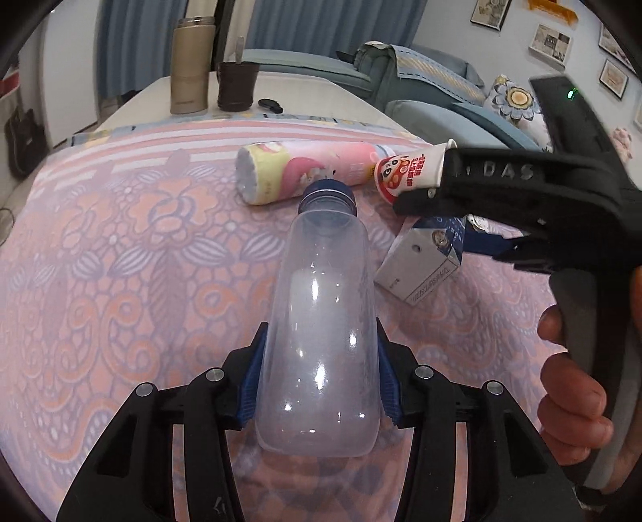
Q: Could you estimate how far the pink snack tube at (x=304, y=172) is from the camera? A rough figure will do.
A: 181 mm
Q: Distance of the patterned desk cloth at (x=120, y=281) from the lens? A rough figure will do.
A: 124 mm
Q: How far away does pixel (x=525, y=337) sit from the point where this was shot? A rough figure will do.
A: 171 mm
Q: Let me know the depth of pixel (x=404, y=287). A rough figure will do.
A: 156 mm
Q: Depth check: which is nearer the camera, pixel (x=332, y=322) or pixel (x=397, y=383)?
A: Pixel (x=397, y=383)
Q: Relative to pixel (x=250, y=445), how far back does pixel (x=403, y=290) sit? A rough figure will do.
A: 66 mm
